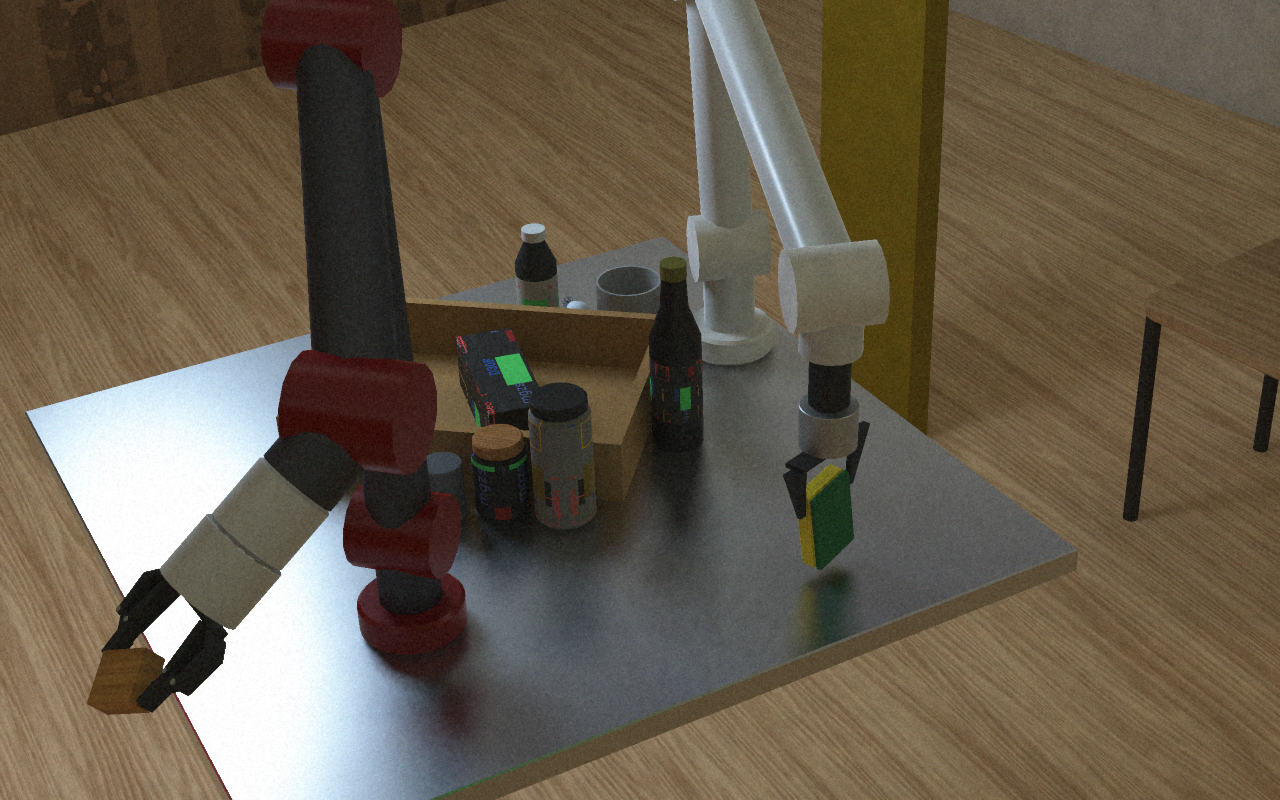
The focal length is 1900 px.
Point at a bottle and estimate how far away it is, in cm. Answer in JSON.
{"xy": [675, 365], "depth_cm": 213.3}
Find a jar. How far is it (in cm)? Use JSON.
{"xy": [500, 472], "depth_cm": 204.6}
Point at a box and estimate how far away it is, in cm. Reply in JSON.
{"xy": [495, 378], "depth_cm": 221.4}
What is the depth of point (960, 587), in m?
1.954
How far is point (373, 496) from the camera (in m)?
1.820
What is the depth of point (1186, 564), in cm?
343.6
